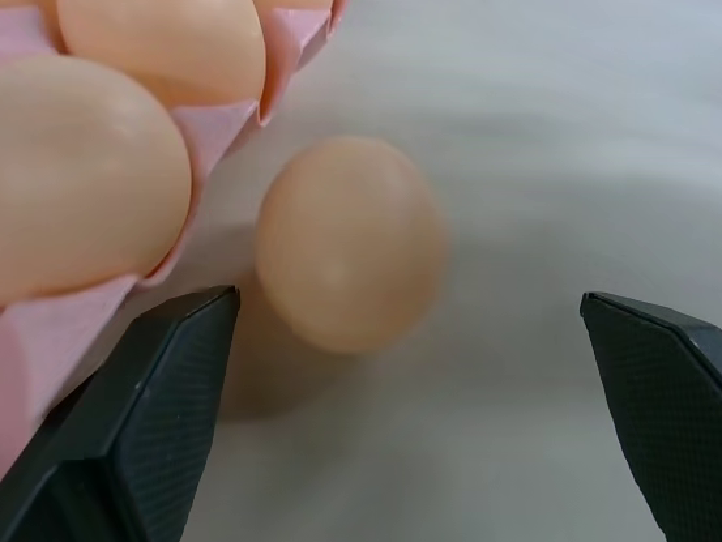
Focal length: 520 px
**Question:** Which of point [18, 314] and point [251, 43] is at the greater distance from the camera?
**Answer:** point [251, 43]

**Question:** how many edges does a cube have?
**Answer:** A cube has 12 edges.

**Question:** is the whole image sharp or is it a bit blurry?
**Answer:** A bit blurry

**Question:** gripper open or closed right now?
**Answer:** Open

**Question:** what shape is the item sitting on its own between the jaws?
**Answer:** It's rounded, close to an oval.

